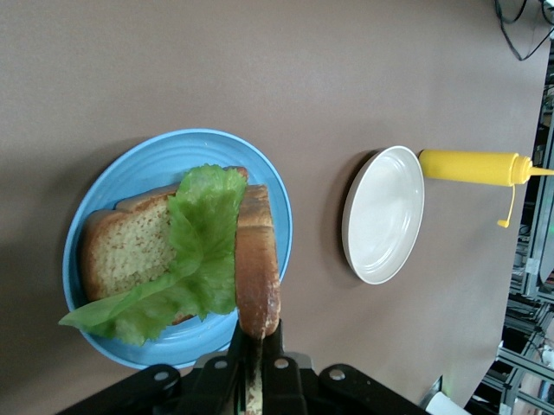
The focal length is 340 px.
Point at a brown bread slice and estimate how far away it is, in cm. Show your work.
Position in the image: (122, 251)
Edges: (118, 202), (145, 282)
Size in pixels = √((145 - 118)² + (282 - 202)²) = 84 px
True size ≈ 6.3 cm
Depth = focal length × true size / size in pixels = 340 × 6.3 / 84 = 25.5 cm
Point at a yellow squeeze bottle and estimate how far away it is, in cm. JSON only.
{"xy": [467, 167], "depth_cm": 51.8}
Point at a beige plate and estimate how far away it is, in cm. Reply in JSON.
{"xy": [383, 215], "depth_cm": 51.3}
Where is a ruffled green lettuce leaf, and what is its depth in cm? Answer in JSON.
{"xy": [203, 234], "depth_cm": 25.2}
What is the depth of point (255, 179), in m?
0.326
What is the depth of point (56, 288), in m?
0.234
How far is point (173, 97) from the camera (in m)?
0.268
